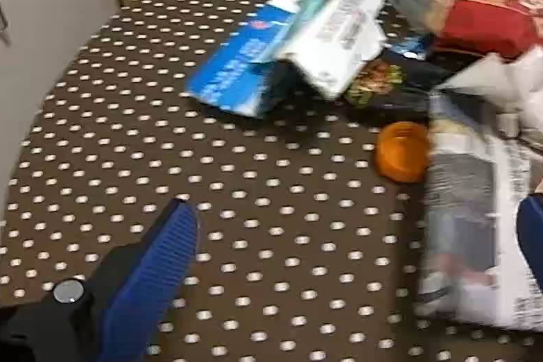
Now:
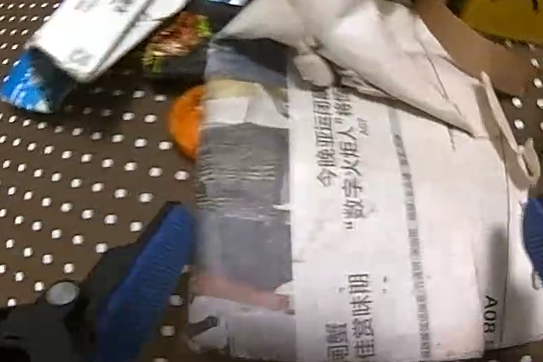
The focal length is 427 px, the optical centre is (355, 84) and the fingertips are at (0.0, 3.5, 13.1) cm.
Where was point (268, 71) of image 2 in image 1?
[471, 119]
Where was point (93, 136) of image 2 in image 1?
[289, 145]
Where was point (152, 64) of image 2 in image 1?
[359, 97]
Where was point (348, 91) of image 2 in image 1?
[523, 144]
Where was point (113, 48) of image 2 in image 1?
[345, 77]
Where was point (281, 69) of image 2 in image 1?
[479, 119]
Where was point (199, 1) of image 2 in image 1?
[390, 53]
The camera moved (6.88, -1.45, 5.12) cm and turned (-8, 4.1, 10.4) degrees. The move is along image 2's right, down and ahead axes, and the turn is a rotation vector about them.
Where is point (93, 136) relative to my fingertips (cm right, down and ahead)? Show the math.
In image 1: (289, 145)
Lens distortion: too large to triangulate
Depth ≈ 16.0 cm
Right of the camera ≈ -11.4 cm
Down from the camera ≈ 2.3 cm
From the fingertips = (right, down, depth) − fingertips = (-11.4, 2.3, 16.0) − (0.0, 3.5, 13.1) = (-11.4, -1.2, 2.9) cm
Would the fingertips close on that exact spot? no
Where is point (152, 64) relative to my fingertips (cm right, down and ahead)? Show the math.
In image 1: (359, 97)
Lens distortion: too large to triangulate
Depth ≈ 16.3 cm
Right of the camera ≈ -8.4 cm
Down from the camera ≈ -0.8 cm
From the fingertips = (right, down, depth) − fingertips = (-8.4, -0.8, 16.3) − (0.0, 3.5, 13.1) = (-8.4, -4.3, 3.2) cm
Would the fingertips close on that exact spot? no
